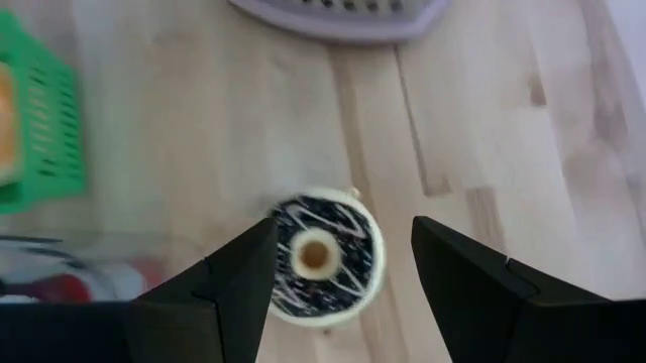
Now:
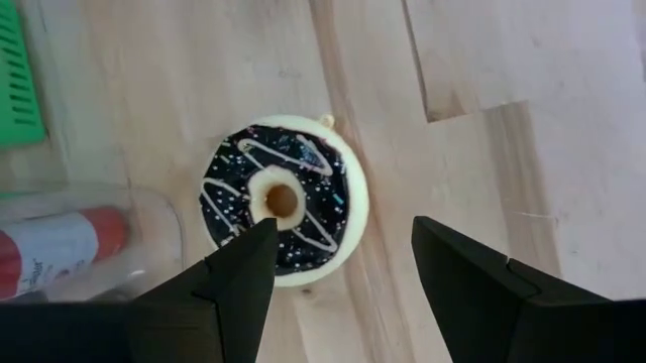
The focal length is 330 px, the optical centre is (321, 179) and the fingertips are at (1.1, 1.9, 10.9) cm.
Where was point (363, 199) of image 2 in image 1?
[382, 255]
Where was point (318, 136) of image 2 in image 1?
[352, 206]
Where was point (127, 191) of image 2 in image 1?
[167, 240]
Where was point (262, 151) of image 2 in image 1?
[309, 216]
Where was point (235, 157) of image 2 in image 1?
[285, 220]
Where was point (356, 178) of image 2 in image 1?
[378, 239]
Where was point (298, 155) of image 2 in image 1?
[336, 220]
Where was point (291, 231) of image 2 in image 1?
[327, 280]
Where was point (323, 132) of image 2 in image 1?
[354, 203]
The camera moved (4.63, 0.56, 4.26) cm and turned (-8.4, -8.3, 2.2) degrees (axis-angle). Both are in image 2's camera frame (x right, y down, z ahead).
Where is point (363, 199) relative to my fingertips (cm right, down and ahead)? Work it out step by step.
Match in image 1: (382, 255)
Lens distortion: small
Corrected for the turn = (382, 255) rotated by (8.4, 8.3, -2.2) degrees = (433, 204)
Shift in x = 433 − 363 = 70 px
Pixels from centre = 433 − 321 = 112 px
Depth = (focal length × move right − pixels from centre × move ahead) / shift = (330 × 4.63 − 112 × 4.26) / 70 = (1527.9 − 477.12) / 70 = 1050.78 / 70 = 15.0 cm
Right of the camera = (x − centre x) × depth / focal length = (363 − 321) × 15.0 / 330 = 1.9 cm
Down from the camera = (y − centre y) × depth / focal length = (199 − 179) × 15.0 / 330 = 0.9 cm
From the fingertips = (right, down, depth) − fingertips = (1.9, 0.9, 15.0) − (1.1, 1.9, 10.9) = (0.8, -1.0, 4.1) cm
Between the fingers? no
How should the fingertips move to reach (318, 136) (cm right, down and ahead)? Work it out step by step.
Match in image 1: (352, 206)
Lens distortion: small
Corrected for the turn = (352, 206) rotated by (8.4, 8.3, -2.2) degrees = (401, 155)
Shift in x = 401 − 318 = 83 px
Pixels from centre = 401 − 321 = 80 px
Depth = (focal length × move right − pixels from centre × move ahead) / shift = (330 × 4.63 − 80 × 4.26) / 83 = (1527.9 − 340.8) / 83 = 1187.1 / 83 = 14.3 cm
Right of the camera = (x − centre x) × depth / focal length = (318 − 321) × 14.3 / 330 = -0.1 cm
Down from the camera = (y − centre y) × depth / focal length = (136 − 179) × 14.3 / 330 = -1.9 cm
From the fingertips = (right, down, depth) − fingertips = (-0.1, -1.9, 14.3) − (1.1, 1.9, 10.9) = (-1.2, -3.8, 3.4) cm
Between the fingers? no
